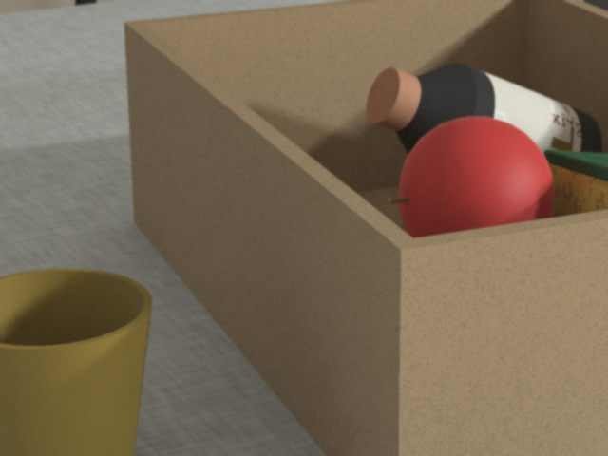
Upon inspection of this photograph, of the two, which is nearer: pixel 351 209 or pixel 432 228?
pixel 351 209

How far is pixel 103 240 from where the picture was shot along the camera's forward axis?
92.6 cm

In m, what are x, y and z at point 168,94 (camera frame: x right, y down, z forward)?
(-0.070, -0.069, 0.844)

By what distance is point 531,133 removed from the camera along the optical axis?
0.843 m

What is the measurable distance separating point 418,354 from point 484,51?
1.406 ft

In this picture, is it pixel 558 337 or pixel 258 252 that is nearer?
pixel 558 337

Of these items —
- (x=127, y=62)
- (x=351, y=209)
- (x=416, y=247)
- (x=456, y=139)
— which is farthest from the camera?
(x=127, y=62)

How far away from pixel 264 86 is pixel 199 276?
0.156m

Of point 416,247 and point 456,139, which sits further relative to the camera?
point 456,139

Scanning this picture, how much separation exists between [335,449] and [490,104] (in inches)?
9.29

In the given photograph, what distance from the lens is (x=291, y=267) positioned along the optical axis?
0.696 meters

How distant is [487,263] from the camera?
594 mm

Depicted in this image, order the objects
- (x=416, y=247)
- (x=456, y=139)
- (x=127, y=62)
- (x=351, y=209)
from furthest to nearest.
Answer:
1. (x=127, y=62)
2. (x=456, y=139)
3. (x=351, y=209)
4. (x=416, y=247)

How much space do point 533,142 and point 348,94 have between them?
26.0 cm

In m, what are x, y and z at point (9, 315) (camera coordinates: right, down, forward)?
(-0.121, 0.036, 0.672)

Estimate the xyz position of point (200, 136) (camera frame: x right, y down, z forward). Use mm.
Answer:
(-51, -45, 798)

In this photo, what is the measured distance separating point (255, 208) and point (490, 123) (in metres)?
0.112

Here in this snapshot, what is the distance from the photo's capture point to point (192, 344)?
31.22 inches

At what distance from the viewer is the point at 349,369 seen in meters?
0.646

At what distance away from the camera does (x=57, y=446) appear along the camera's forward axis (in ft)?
2.052

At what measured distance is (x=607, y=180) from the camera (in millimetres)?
700

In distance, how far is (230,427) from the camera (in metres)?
0.712

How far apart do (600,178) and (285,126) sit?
292 mm
